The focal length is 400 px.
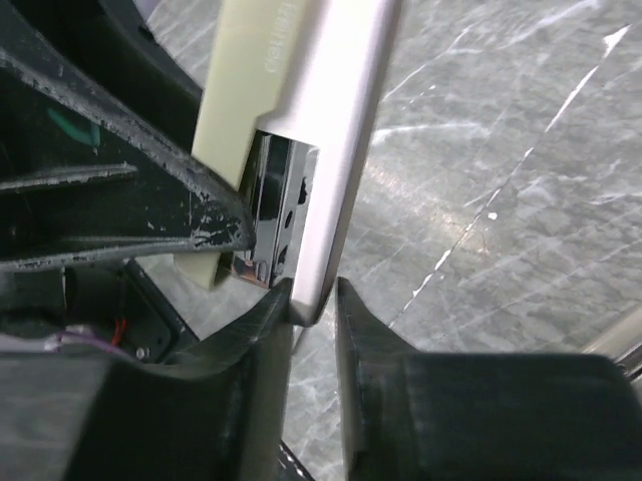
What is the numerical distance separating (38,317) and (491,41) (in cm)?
44.5

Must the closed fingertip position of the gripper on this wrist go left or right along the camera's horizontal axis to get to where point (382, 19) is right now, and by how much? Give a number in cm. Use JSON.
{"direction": "right", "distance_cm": 1.8}

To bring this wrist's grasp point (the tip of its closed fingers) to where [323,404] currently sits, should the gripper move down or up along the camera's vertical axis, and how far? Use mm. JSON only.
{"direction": "down", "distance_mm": 120}

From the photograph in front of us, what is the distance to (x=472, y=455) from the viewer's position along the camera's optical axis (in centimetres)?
2.9

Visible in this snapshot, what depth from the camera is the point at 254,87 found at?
9.7 centimetres

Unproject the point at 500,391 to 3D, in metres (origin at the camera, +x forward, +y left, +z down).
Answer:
(0.032, -0.014, 0.012)

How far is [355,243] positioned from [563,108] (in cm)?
19.4

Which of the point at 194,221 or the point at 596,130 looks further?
the point at 596,130

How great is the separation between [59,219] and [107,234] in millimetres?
17

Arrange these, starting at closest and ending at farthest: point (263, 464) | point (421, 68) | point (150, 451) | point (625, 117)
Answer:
point (150, 451), point (263, 464), point (625, 117), point (421, 68)

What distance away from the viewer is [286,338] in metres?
0.13

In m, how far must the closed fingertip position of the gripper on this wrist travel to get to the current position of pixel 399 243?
0.19

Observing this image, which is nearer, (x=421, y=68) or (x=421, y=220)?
(x=421, y=220)

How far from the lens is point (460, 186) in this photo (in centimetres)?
32.0

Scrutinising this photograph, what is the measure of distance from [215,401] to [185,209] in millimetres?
65

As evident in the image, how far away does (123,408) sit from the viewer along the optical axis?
0.04m

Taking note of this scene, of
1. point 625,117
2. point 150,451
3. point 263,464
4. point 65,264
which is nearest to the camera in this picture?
point 150,451

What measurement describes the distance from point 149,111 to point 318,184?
0.256 ft

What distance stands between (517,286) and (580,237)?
5.5 cm

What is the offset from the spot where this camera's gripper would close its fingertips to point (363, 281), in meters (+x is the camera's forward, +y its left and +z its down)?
(0.187, -0.035, 0.018)

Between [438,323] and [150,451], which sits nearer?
[150,451]

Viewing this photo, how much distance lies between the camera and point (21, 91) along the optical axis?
0.10 metres

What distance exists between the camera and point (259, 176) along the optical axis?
0.375ft

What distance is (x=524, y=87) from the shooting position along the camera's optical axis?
12.44 inches

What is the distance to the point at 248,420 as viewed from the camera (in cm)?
7.4

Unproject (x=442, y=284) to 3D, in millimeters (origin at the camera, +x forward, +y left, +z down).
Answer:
(310, -90, 36)

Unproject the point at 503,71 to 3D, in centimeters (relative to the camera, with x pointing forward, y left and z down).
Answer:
(32.5, -14.5, -13.9)
